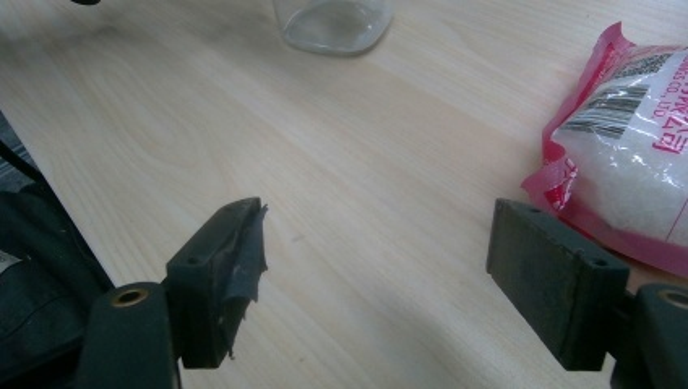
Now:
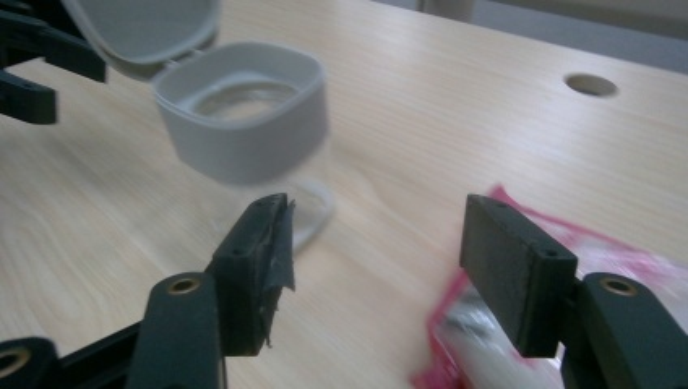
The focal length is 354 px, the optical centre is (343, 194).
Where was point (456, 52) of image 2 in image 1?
out of view
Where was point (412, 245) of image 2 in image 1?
[508, 90]
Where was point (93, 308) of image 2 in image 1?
[186, 136]
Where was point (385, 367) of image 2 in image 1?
[482, 192]
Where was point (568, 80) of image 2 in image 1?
out of view
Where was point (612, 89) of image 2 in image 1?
out of view
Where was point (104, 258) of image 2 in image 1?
[189, 96]
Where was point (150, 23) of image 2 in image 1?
out of view
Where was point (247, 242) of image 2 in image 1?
on the gripper
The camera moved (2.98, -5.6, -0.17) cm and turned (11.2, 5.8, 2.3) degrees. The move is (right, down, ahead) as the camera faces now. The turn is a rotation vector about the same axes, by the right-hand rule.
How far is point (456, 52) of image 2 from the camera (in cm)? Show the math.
Same point in image 1: out of view, so can't triangulate
Estimated depth ≈ 42.4 cm
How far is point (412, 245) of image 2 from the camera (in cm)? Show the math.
Same point in image 1: (508, 90)
Lens distortion: small
With the camera's turn undone = (508, 90) rotated by (-11.2, -5.8, -2.3) degrees = (458, 159)
Disparity in y = 159 - 245 = -86 px
Pixels from centre = 159 - 194 = -35 px
Depth = (focal length × move down - pixels from centre × move ahead) / disparity = (354 × (-5.6) - (-35) × (-0.17)) / (-86) = (-1982.4 - 5.95) / (-86) = -1988.35 / (-86) = 23.1 cm
